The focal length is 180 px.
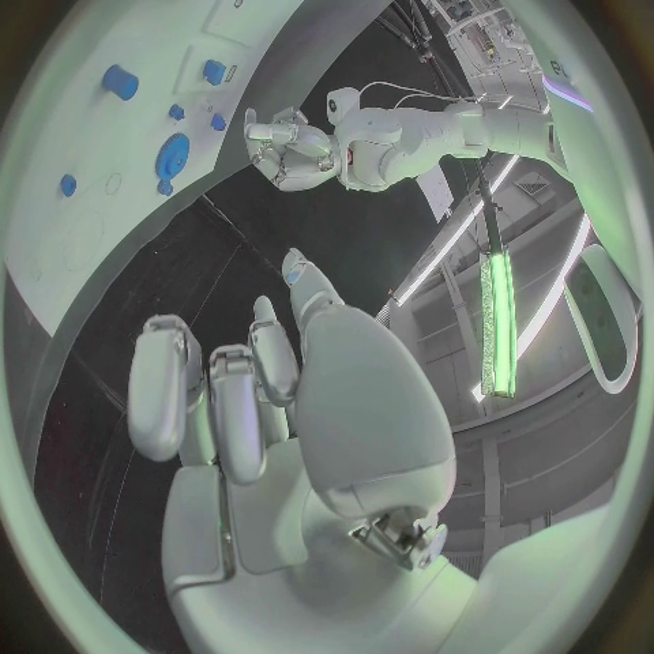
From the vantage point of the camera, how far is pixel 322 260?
3.519 ft

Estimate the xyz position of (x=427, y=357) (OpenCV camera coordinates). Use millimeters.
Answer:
(1765, 407, 2766)

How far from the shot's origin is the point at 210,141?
0.770 feet

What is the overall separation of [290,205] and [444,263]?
2.558 m

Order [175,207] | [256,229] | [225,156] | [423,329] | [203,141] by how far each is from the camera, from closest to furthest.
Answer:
[203,141], [175,207], [225,156], [256,229], [423,329]

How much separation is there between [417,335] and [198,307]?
3086mm

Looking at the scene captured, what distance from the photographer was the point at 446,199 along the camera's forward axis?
3.290ft

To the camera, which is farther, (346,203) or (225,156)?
(346,203)

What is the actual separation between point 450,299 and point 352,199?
2.550m

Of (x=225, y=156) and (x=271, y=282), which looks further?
(x=271, y=282)

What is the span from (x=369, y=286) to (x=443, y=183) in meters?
0.814

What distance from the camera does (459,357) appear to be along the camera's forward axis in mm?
2369

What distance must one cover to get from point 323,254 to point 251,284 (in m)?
0.438

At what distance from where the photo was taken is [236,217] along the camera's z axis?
0.877 m

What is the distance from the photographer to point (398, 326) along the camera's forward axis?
103.49 inches

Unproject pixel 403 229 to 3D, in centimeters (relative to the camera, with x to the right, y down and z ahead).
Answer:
(54.0, -51.0, 107.1)

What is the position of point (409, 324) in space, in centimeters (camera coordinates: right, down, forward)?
(146.6, -2.9, 286.4)

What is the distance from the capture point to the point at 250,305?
2.971 feet

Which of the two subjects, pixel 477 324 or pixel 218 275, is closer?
pixel 218 275

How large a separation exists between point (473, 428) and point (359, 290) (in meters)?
1.516

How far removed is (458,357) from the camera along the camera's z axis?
238.5 centimetres

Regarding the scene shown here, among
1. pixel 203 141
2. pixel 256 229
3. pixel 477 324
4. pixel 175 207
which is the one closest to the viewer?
pixel 203 141

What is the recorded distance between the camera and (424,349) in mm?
2821
